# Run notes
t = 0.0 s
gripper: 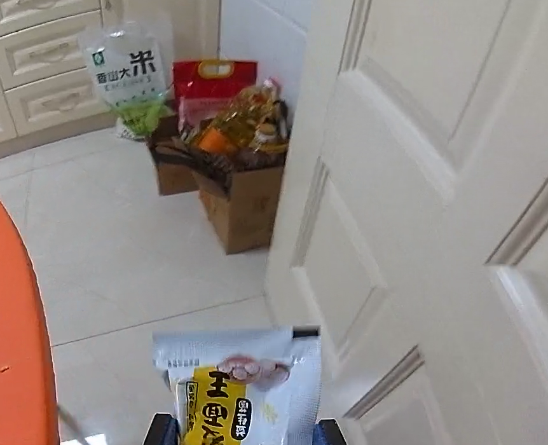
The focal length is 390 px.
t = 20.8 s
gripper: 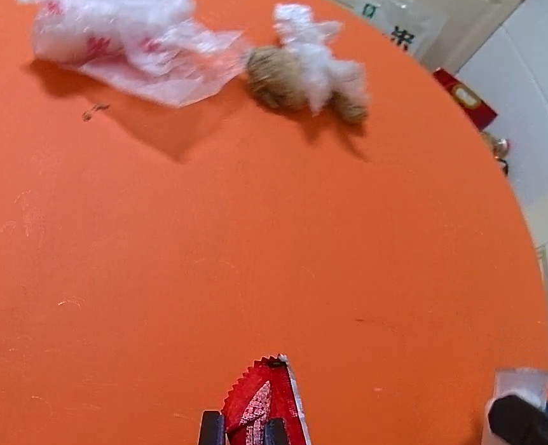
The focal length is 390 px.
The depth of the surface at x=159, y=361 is 0.180 metres.
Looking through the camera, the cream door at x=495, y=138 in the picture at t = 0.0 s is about 0.292 metres away.
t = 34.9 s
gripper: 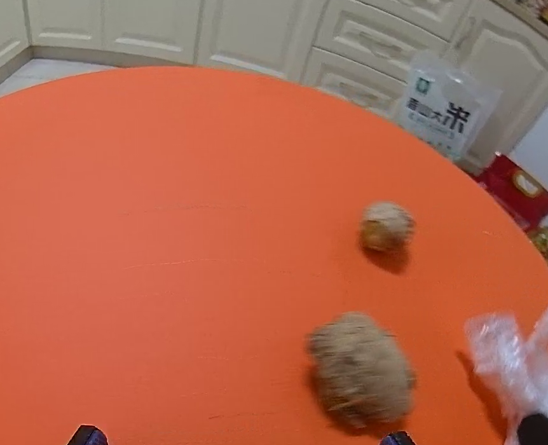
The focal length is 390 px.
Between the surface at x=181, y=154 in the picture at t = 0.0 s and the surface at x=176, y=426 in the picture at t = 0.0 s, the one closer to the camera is the surface at x=176, y=426 in the picture at t = 0.0 s.
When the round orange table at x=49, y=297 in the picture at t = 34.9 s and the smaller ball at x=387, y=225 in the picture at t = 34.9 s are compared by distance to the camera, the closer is the round orange table.
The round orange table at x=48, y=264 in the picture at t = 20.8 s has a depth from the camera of 0.185 metres.
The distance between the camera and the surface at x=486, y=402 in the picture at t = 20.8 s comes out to 0.235 metres.
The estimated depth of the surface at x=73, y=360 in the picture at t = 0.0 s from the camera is 0.886 metres.
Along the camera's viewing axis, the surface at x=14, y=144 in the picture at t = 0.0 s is 1.416 metres out.
